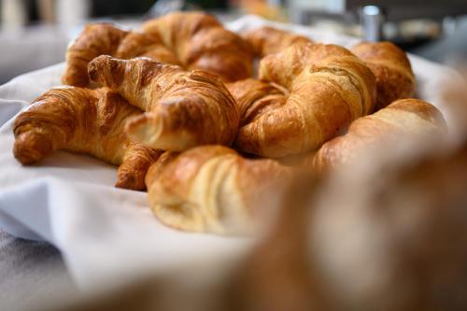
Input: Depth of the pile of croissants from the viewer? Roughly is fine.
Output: 0.53 m
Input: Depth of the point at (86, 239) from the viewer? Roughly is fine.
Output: 0.45 m
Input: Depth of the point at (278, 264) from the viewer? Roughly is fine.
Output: 0.33 m
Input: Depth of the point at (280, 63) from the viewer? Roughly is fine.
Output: 0.67 m
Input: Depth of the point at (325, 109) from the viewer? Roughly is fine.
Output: 0.57 m
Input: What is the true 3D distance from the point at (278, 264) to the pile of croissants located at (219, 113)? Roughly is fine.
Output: 0.22 m
